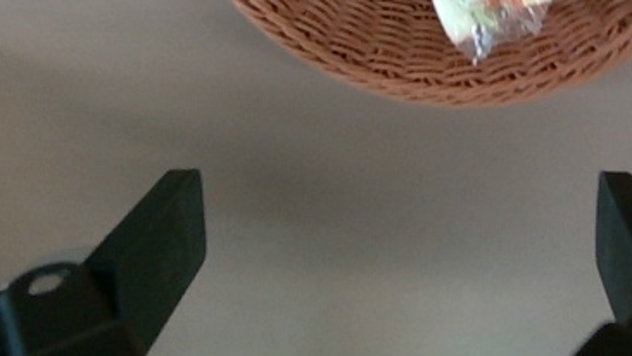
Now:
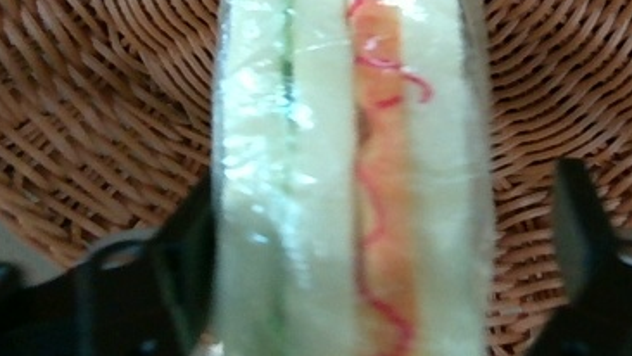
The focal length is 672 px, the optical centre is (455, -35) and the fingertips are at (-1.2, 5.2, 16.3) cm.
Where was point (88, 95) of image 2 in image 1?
out of view
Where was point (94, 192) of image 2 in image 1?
[351, 39]
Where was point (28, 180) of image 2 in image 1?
[318, 38]
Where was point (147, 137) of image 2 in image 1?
[366, 10]
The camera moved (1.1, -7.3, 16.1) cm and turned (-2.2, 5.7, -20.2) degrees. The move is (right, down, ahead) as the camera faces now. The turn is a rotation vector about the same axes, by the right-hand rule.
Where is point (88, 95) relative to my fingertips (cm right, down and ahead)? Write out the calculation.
In image 1: out of view, so can't triangulate
Depth ≈ 21.8 cm
Right of the camera = (x − centre x) × depth / focal length = (88 − 455) × 21.8 / 672 = -11.9 cm
Down from the camera = (y − centre y) × depth / focal length = (95 − (-35)) × 21.8 / 672 = 4.2 cm
Offset = (right, down, depth) − fingertips = (-11.9, 4.2, 21.8) − (-1.2, 5.2, 16.3) = (-10.7, -1.0, 5.5) cm
Would the fingertips close on that exact spot? no
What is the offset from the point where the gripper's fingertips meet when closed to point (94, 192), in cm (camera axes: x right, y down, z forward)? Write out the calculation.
In image 1: (351, 39)
Lens distortion: small
Corrected for the turn = (351, 39) rotated by (2.2, -5.7, 20.2) degrees = (268, -38)
Parallax in y = -38 − 192 = -230 px
Pixels from centre = -38 − (-35) = -3 px
Depth = (focal length × move down − pixels from centre × move ahead) / parallax = (672 × (-7.3) − (-3) × 16.1) / (-230) = (-4905.6 − (-48.3)) / (-230) = -4857.3 / (-230) = 21.1 cm
Right of the camera ≈ -11.5 cm
Down from the camera ≈ 7.2 cm
Offset = (right, down, depth) − fingertips = (-11.5, 7.2, 21.1) − (-1.2, 5.2, 16.3) = (-10.3, 2.0, 4.8) cm
Would the fingertips close on that exact spot? no
